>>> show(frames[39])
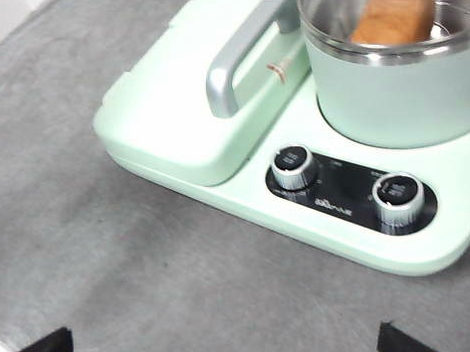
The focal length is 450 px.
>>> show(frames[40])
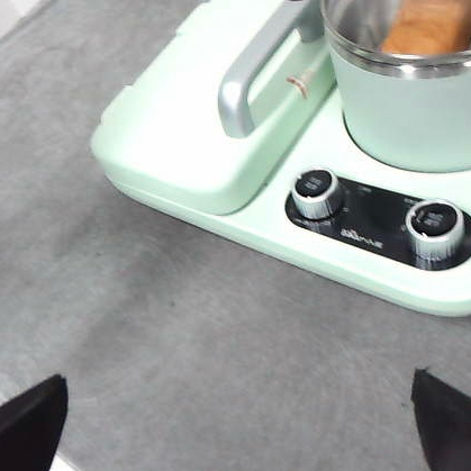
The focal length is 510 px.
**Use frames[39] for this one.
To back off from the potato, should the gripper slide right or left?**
Left.

